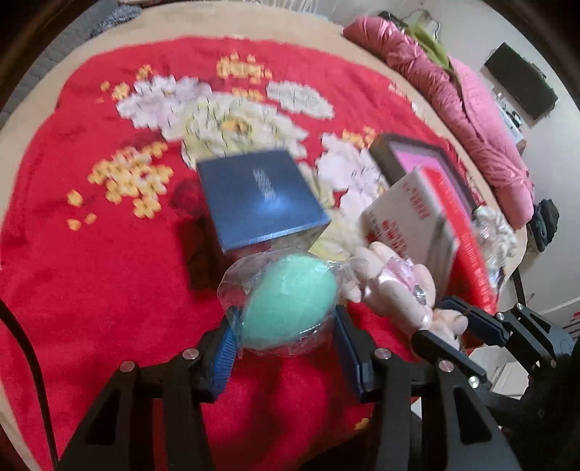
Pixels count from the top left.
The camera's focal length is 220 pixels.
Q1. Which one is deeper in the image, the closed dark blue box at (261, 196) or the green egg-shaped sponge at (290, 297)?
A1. The closed dark blue box

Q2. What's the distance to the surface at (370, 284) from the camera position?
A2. Approximately 12.1 cm

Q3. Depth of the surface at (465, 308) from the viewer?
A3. Approximately 10.9 cm

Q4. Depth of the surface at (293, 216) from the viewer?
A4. Approximately 13.6 cm

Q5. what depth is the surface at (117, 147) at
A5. Approximately 17.1 cm

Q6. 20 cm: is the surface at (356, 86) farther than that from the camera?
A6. Yep

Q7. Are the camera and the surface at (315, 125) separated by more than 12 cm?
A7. Yep

